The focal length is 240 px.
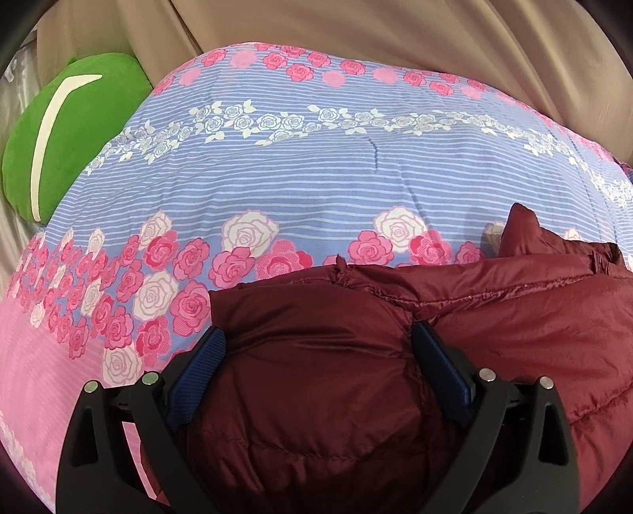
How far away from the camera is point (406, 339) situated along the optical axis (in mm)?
104

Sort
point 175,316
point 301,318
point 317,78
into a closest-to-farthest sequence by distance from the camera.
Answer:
point 301,318 < point 175,316 < point 317,78

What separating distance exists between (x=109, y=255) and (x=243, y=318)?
157mm

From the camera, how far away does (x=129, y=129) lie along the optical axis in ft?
0.736

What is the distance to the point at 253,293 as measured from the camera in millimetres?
113

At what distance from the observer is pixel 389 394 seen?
0.086 meters

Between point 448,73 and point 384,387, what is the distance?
39.0 cm

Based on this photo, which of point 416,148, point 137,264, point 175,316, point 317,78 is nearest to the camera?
point 175,316

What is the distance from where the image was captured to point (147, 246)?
0.154 m

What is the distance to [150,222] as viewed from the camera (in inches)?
6.54

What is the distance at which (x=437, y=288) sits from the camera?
104 mm

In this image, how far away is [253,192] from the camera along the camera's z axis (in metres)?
0.170

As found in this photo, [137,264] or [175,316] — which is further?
[137,264]

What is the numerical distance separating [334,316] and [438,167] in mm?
149

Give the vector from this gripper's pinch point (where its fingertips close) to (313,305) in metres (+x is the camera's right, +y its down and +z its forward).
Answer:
(0.000, -0.015, -0.025)

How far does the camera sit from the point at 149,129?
0.223m

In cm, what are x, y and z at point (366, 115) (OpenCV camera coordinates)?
(5.4, -15.2, 22.2)

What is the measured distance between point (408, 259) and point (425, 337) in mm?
58

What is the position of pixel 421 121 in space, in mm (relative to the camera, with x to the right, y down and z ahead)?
(107, -138, 201)

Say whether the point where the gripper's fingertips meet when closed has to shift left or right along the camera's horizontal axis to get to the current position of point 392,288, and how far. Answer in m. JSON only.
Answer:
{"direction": "right", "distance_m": 0.036}

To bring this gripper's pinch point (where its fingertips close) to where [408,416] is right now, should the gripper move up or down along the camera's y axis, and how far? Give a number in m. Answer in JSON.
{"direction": "down", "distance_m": 0.026}

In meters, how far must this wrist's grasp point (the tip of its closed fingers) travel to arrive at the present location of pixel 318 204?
0.078

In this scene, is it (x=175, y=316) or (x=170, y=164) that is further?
(x=170, y=164)

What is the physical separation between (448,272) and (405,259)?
1.41 inches

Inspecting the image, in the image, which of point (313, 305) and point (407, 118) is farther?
point (407, 118)

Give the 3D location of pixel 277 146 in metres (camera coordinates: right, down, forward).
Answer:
(-0.034, -0.100, 0.199)

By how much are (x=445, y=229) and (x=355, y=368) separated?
0.111m
